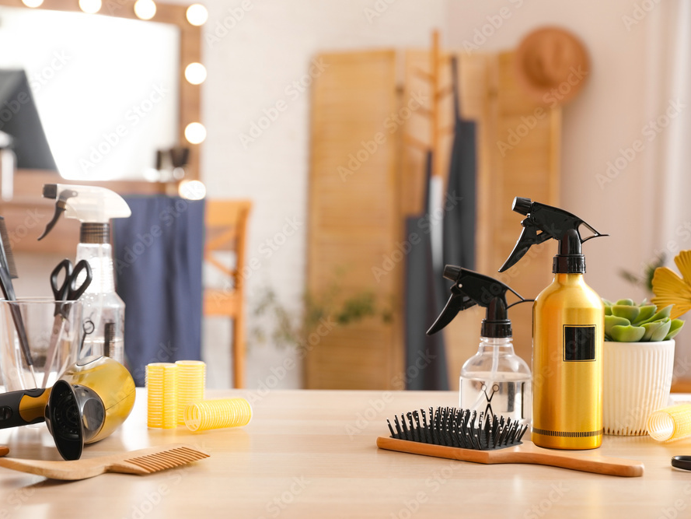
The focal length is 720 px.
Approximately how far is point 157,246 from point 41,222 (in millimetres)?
666

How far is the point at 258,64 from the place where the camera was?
3.17 meters

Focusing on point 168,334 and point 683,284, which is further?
point 168,334

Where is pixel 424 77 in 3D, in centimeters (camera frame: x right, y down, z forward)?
(33, -76, 303)

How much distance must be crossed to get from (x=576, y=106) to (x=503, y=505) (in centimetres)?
280

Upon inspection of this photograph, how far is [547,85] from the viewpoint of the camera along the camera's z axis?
9.60 feet

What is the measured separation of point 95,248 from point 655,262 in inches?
88.5

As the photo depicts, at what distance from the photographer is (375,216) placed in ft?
10.1

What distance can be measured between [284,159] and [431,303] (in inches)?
36.6

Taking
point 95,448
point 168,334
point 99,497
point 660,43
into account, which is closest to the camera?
point 99,497

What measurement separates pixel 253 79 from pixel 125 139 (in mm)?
649

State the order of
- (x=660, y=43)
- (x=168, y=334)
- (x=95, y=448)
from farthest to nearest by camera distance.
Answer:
(x=660, y=43)
(x=168, y=334)
(x=95, y=448)

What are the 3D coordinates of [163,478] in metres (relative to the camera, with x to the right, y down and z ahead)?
(-0.14, 0.17, 0.57)

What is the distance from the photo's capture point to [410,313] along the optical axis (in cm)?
293

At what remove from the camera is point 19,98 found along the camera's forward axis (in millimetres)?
2654

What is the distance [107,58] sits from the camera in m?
2.82

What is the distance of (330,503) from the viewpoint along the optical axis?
514mm

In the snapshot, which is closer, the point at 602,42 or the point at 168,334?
the point at 168,334

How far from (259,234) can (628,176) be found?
1555 millimetres

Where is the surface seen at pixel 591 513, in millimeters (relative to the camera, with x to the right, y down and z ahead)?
(171, 176, 502)

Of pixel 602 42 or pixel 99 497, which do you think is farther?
pixel 602 42

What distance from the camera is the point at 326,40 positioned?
10.7ft

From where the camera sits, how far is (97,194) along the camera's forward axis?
824 mm
